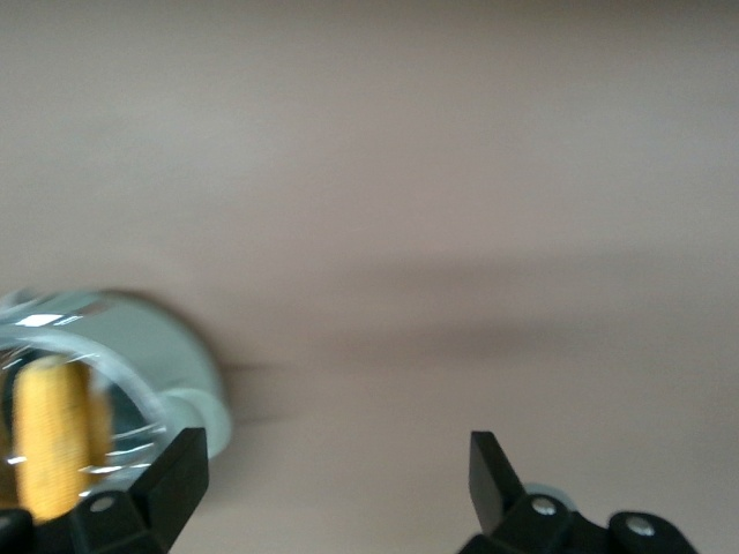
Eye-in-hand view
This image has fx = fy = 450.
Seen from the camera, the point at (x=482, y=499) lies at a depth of one hundred thirty-four millimetres.
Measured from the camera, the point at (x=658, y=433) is five hundred forty millimetres away.
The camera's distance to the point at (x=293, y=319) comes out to four hundred ninety-two millimetres.
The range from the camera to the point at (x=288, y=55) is four hundred forty-three millimetres.
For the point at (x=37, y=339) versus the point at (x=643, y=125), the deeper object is the point at (x=643, y=125).
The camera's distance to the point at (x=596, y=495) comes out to five hundred fifty millimetres.
